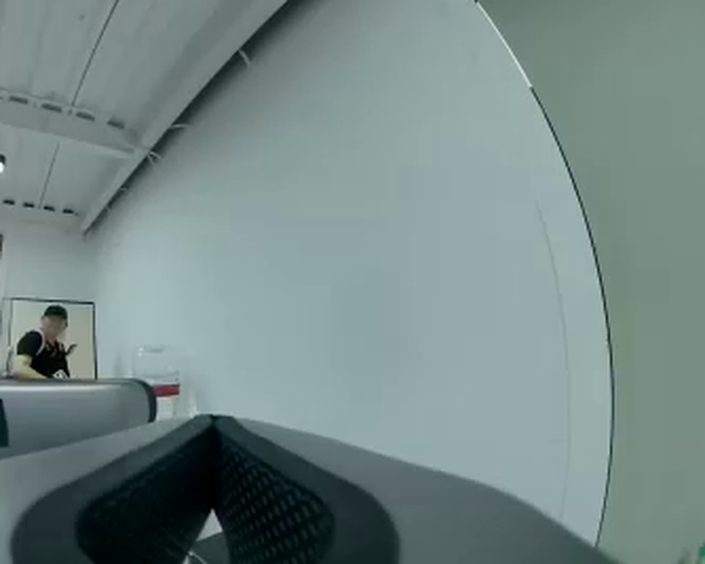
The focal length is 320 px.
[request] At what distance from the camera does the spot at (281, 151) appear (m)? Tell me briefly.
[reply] About 1.28 metres.
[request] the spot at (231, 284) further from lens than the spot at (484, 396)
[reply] yes
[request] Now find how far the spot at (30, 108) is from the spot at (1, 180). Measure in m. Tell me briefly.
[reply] The distance is about 1.37 metres.
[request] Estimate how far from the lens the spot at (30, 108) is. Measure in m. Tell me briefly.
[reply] I'd say 1.21 metres.
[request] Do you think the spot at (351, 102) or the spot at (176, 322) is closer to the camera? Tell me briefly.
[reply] Looks like the spot at (351, 102).
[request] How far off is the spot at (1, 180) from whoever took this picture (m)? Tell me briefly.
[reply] That's 1.73 metres.
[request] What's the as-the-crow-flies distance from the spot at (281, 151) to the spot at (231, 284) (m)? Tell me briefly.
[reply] 0.66 metres
